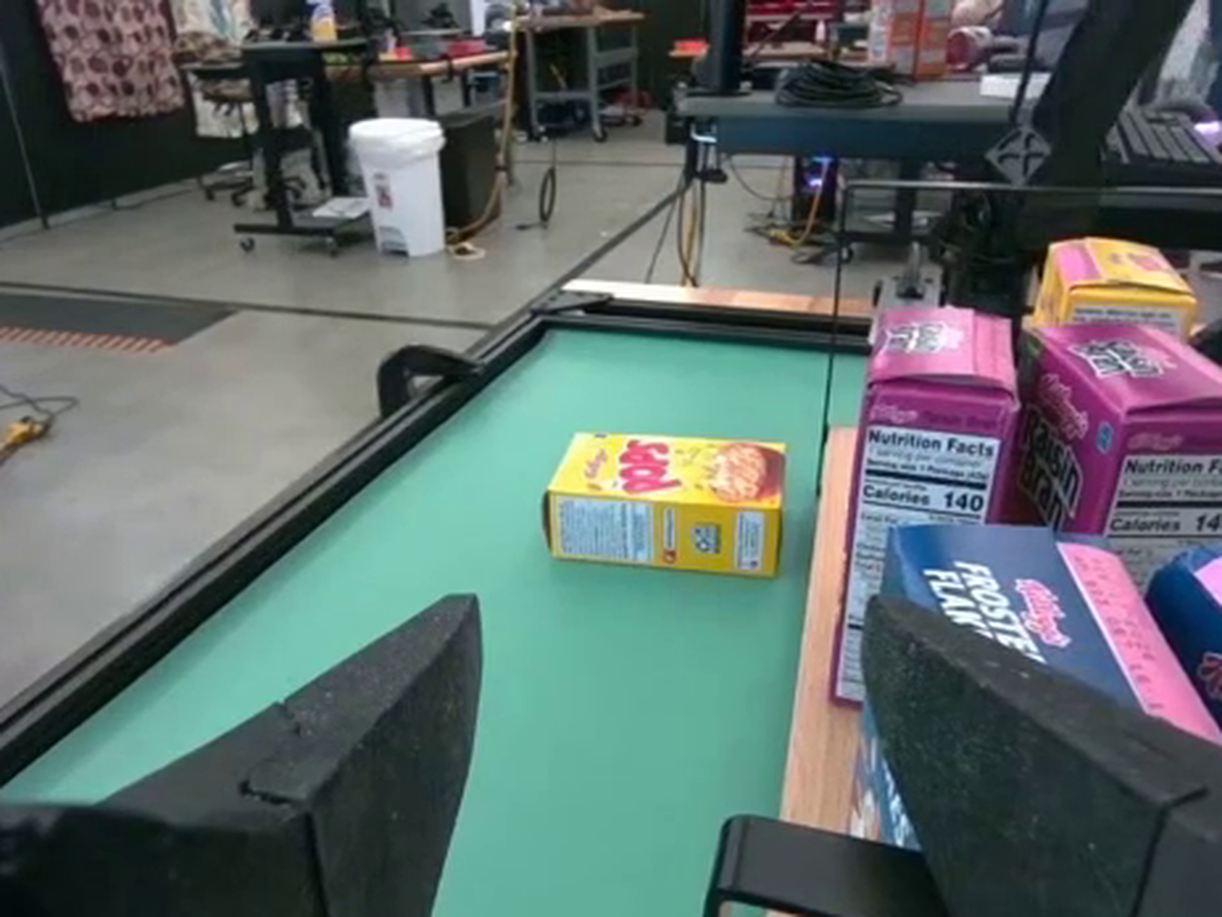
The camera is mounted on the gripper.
How far back from the lens is the yellow box at pixel (657, 499)? Reply in plain English. -> The z-distance from the camera to the yellow box at pixel (657, 499) is 17.0 inches.
How much does the yellow box at pixel (657, 499) measure along its longest side? Reply in plain English. -> End to end, the yellow box at pixel (657, 499) spans about 4.7 inches.
